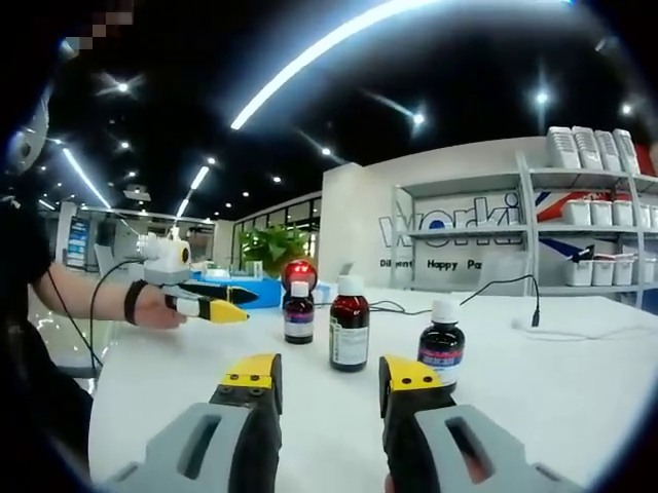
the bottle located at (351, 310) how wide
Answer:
Just about 4.3 cm.
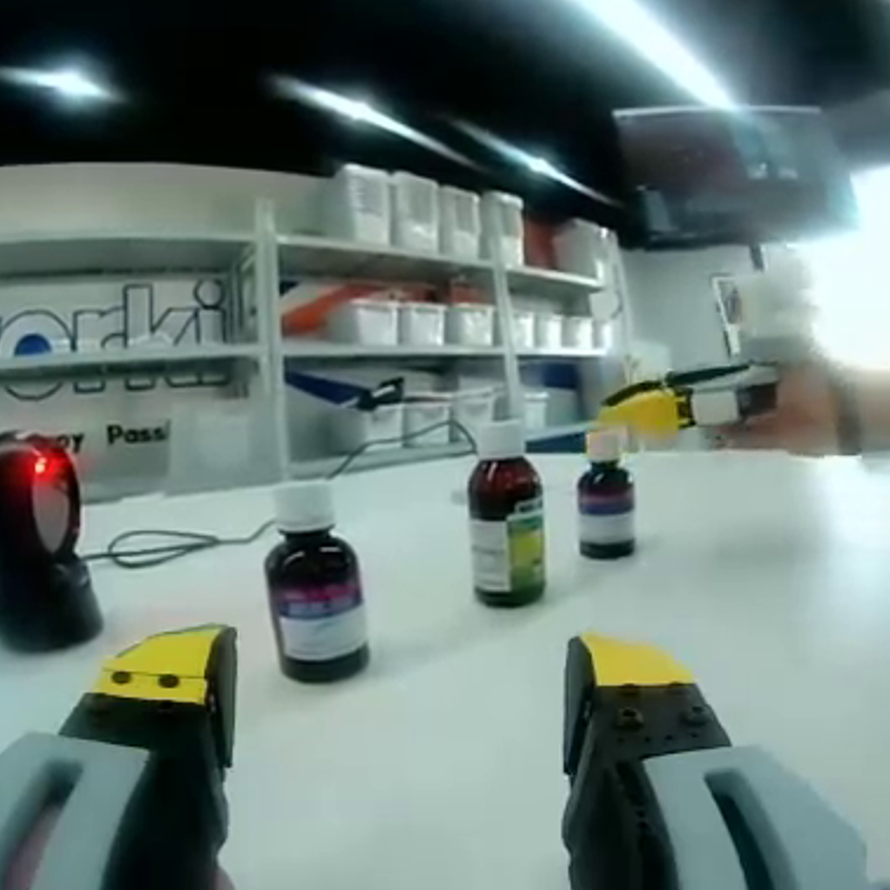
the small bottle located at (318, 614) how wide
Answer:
Just about 4.2 cm.
